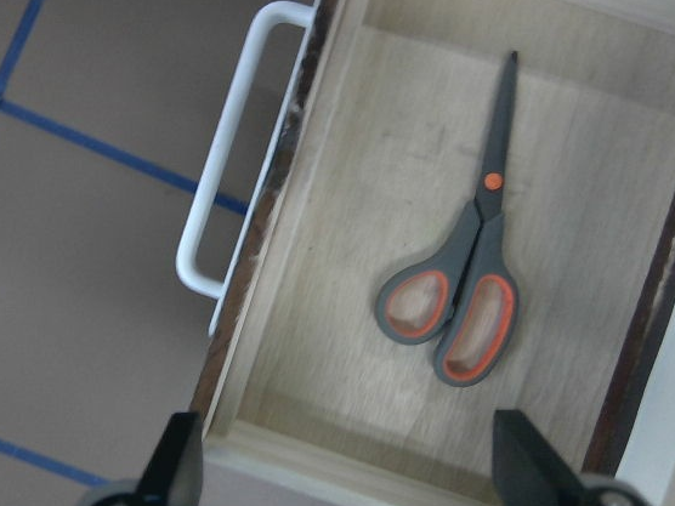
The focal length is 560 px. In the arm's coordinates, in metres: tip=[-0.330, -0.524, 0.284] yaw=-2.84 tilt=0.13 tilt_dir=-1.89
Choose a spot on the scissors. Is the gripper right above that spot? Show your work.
Scissors: pixel (460, 291)
Going straight down, the gripper lands at: (300, 325)
Offset right in the picture ≈ 0.094 m
Offset up in the picture ≈ 0.021 m
Picture right, in the arm's axes = (cos(yaw), sin(yaw)) = (cos(-2.84), sin(-2.84)) = (-0.955, -0.297)
Picture up, in the arm's axes = (-sin(yaw), cos(yaw)) = (0.297, -0.955)
Move = offset right × picture right + offset up × picture up = 0.094 × (-0.955, -0.297) + 0.021 × (0.297, -0.955) = (-0.084, -0.048) m
Goal = tip + move = (-0.330, -0.524) + (-0.084, -0.048) = (-0.414, -0.572) m
Distance to move = √((-0.084)² + (-0.048)²) = 0.097 m
Lined up (within 0.02 m)? 0.097 ≥ 0.02, so no
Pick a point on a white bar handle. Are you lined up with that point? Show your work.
White bar handle: pixel (279, 12)
Going straight down, the gripper lands at: (300, 325)
Offset right in the picture ≈ -0.012 m
Offset up in the picture ≈ 0.177 m
Picture right, in the arm's axes = (cos(yaw), sin(yaw)) = (cos(-2.84), sin(-2.84)) = (-0.955, -0.297)
Picture up, in the arm's axes = (-sin(yaw), cos(yaw)) = (0.297, -0.955)
Move = offset right × picture right + offset up × picture up = -0.012 × (-0.955, -0.297) + 0.177 × (0.297, -0.955) = (0.064, -0.165) m
Goal = tip + move = (-0.330, -0.524) + (0.064, -0.165) = (-0.266, -0.689) m
Distance to move = √(0.064² + (-0.165)²) = 0.177 m
Lined up (within 0.02 m)? 0.177 ≥ 0.02, so no
